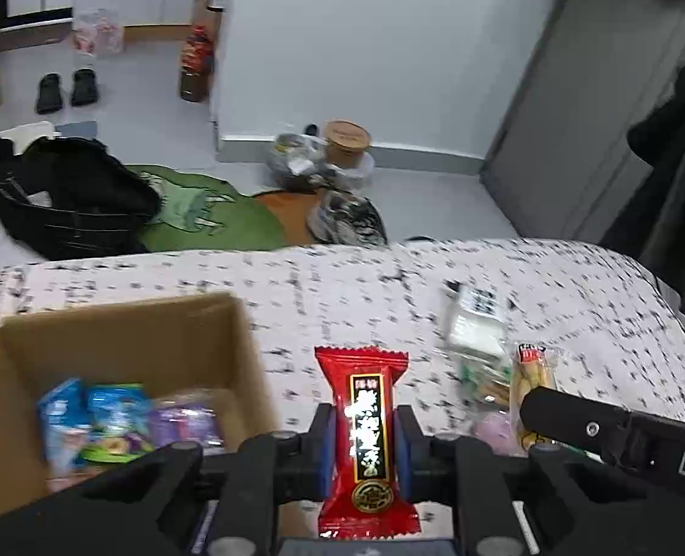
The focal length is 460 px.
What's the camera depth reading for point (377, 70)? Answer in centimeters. about 127.2cm
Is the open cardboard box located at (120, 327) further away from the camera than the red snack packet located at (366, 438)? yes
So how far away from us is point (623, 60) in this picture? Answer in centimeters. about 96.4cm
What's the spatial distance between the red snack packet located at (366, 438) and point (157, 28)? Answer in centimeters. about 245.0cm
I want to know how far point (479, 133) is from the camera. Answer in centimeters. about 150.2cm
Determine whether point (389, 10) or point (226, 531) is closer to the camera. point (226, 531)
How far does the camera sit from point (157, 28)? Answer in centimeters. about 195.2cm
